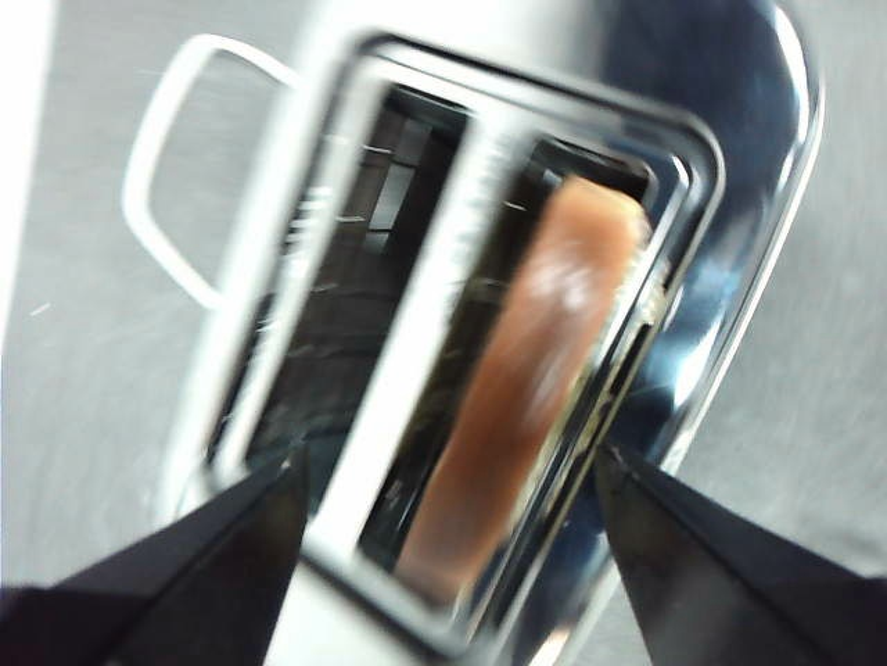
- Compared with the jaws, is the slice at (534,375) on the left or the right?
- Relative to my fingers, the slice at (534,375) is on my right.
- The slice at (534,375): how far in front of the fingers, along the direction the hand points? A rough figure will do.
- Moving straight along its axis, the tool tip reaches the level of the slice at (534,375) after 1 centimeter.
